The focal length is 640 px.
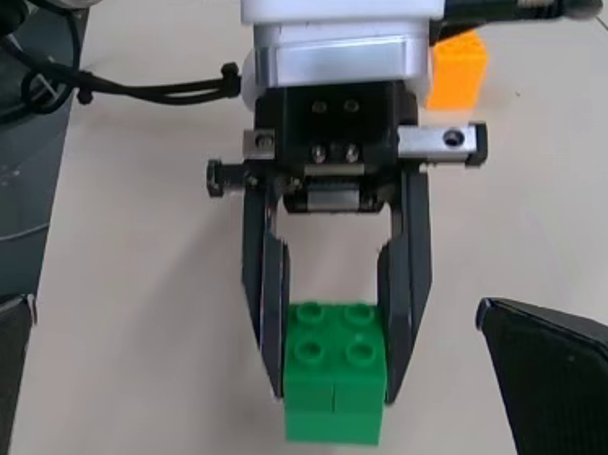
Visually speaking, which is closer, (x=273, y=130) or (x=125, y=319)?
(x=273, y=130)

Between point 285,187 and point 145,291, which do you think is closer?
point 285,187

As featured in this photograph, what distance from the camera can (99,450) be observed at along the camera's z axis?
24.5 cm

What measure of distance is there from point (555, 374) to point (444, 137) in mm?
133

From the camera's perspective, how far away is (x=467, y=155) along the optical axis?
0.207 meters

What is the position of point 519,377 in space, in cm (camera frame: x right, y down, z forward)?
(3.0, 2.1, 9.3)

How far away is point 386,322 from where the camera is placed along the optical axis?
198 mm

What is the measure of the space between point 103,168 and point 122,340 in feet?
0.436

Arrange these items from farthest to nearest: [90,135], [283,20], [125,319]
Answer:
[90,135]
[125,319]
[283,20]

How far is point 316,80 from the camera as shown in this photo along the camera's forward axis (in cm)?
17.8

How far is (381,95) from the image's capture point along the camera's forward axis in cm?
20.0

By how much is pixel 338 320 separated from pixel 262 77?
77 millimetres

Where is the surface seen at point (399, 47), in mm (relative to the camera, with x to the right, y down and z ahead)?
(24, -47, 177)

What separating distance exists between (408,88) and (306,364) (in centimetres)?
8.9

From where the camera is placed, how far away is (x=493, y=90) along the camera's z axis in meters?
0.439

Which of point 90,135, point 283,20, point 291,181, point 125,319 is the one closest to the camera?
point 283,20

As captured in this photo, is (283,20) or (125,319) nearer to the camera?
(283,20)

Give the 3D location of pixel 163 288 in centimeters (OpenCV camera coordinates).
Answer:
(-7.0, 3.0, 31.1)

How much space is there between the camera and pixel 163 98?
40.8cm

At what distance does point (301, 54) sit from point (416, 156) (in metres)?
0.054

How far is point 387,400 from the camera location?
0.647 feet

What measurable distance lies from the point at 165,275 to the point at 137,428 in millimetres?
87

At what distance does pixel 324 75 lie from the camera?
0.584ft
